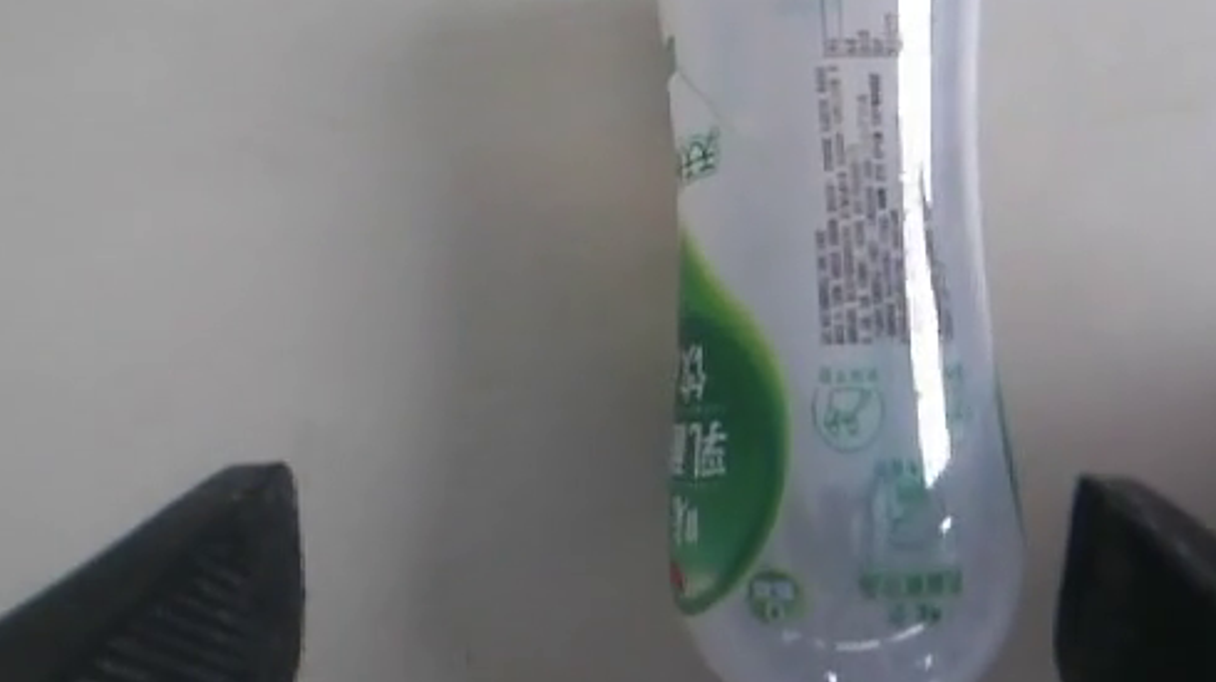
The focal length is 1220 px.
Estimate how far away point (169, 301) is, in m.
0.242
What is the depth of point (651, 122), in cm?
25.9
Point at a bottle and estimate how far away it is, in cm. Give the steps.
Pixel: (842, 477)
Endpoints: (679, 369), (994, 362)
Apparent size = sqrt((994 - 679)**2 + (369 - 362)**2) = 315 px
True size ~ 5.4 cm
Depth = focal length * true size / apparent size = 1220 * 5.4 / 315 = 20.9 cm
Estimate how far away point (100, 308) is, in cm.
24.0
